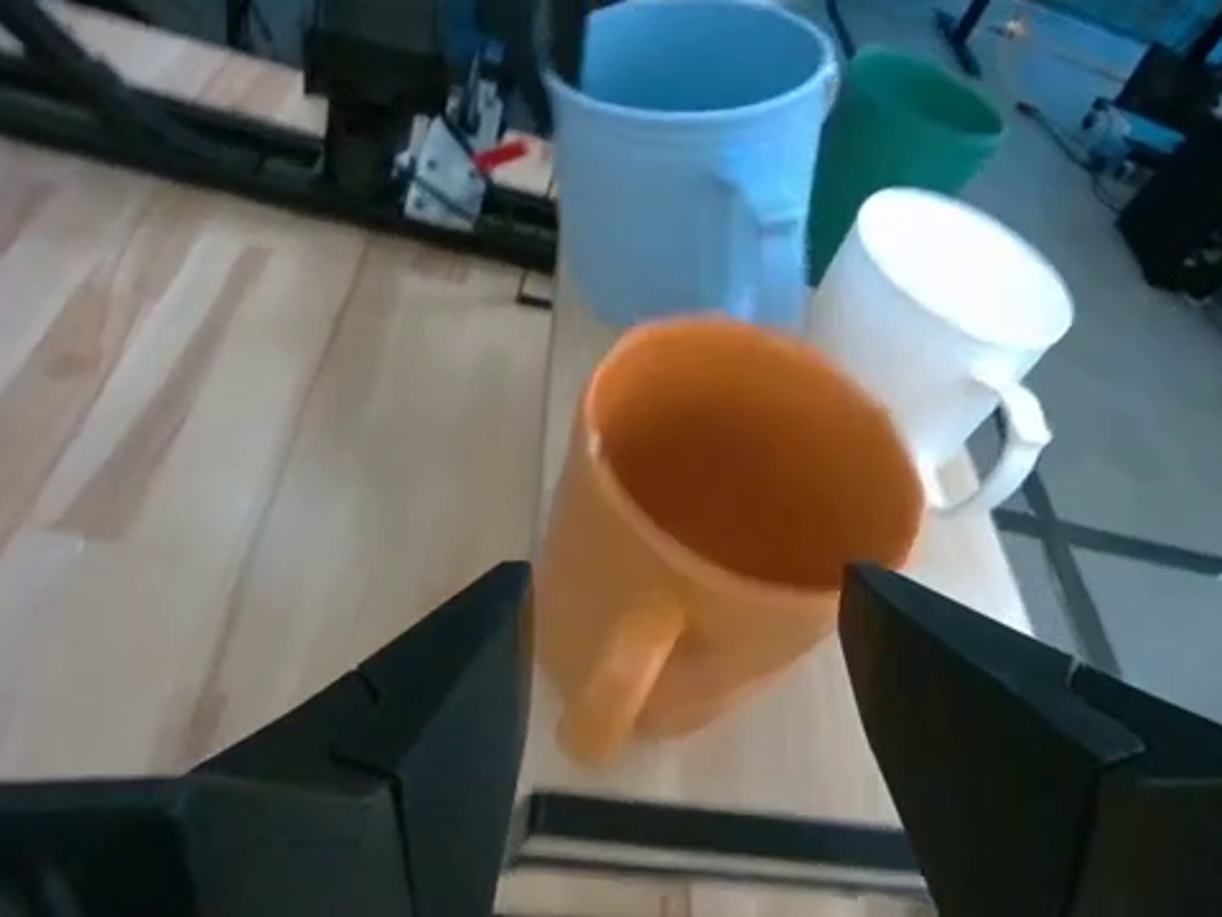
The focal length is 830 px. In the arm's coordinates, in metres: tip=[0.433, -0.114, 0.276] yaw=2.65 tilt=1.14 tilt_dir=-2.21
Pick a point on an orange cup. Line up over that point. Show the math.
Orange cup: pixel (724, 520)
Where the gripper would land: (529, 854)
Gap right in the image ~ 0.047 m
Gap up in the image ~ 0.096 m
Image right, in the arm's axes = (cos(yaw), sin(yaw)) = (cos(2.65), sin(2.65)) = (-0.882, 0.472)
Image up, in the arm's axes = (-sin(yaw), cos(yaw)) = (-0.472, -0.882)
Move = gap right * image right + gap up * image up = 0.047 * (-0.882, 0.472) + 0.096 * (-0.472, -0.882) = (-0.087, -0.062) m
Goal = tip + move = (0.433, -0.114) + (-0.087, -0.062) = (0.346, -0.176) m
Length of the move = sqrt((-0.087)**2 + (-0.062)**2) = 0.107 m
Lined up already (within 0.02 m)? 0.107 >= 0.02, so no
